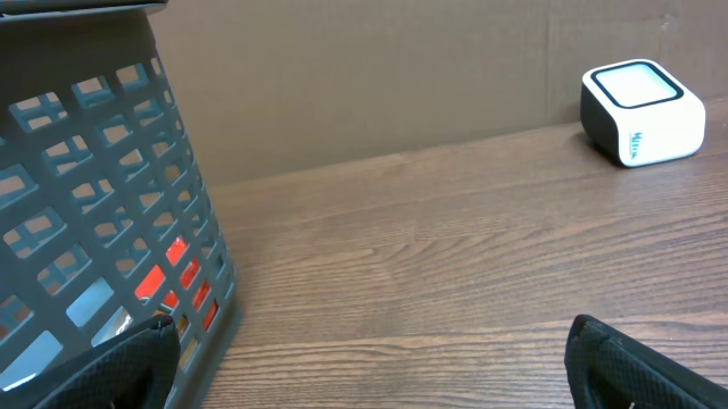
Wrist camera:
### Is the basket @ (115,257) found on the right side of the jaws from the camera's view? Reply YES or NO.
NO.

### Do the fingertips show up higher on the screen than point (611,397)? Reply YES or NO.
YES.

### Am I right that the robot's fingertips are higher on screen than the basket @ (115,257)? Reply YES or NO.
NO.

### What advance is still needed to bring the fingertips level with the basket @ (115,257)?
10.2 cm in the pointing direction.

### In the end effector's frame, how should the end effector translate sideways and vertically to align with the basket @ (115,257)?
Move 14.1 cm left and 4.5 cm down.

